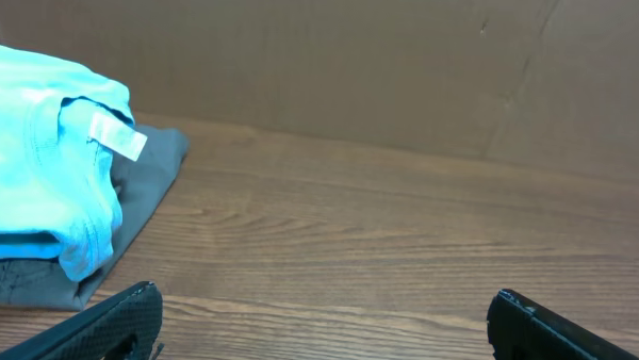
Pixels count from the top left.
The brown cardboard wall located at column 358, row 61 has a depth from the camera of 554 millimeters.
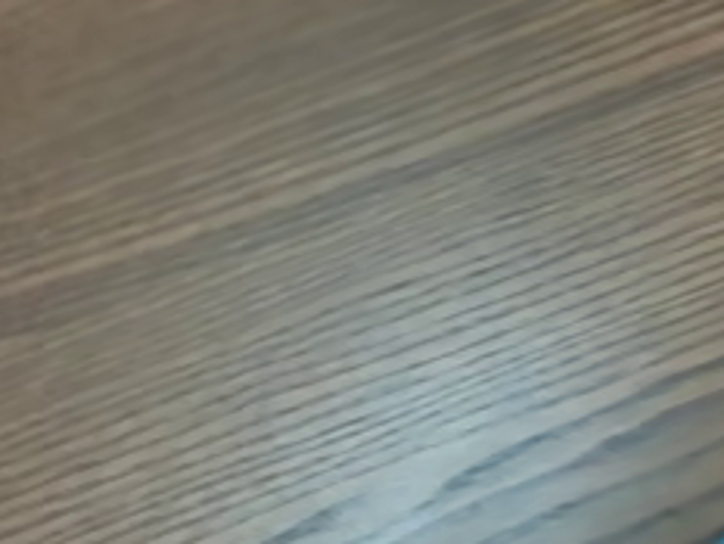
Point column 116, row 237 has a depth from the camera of 314 millimeters.
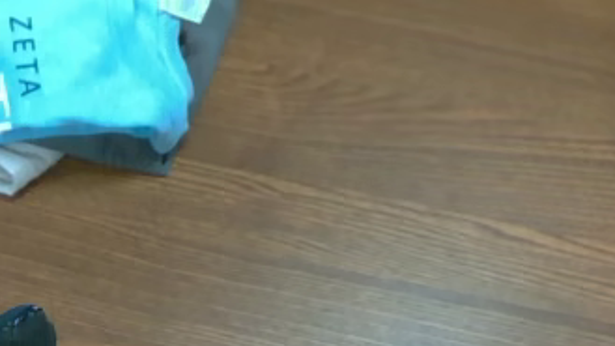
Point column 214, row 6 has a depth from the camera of 600 millimeters.
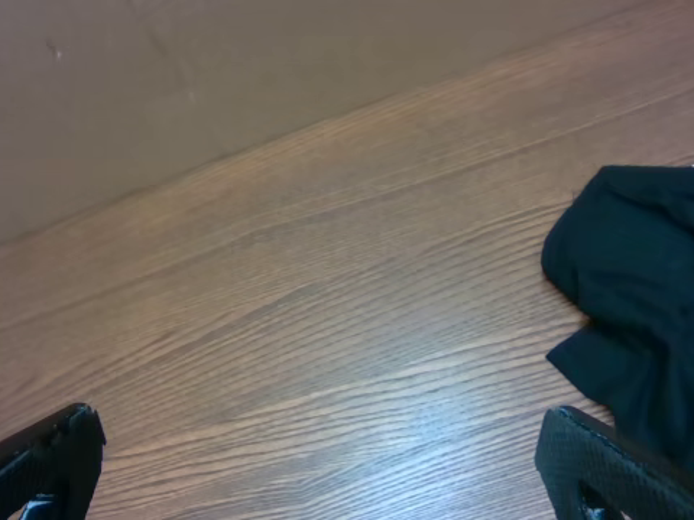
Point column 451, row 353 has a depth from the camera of 446 millimeters.
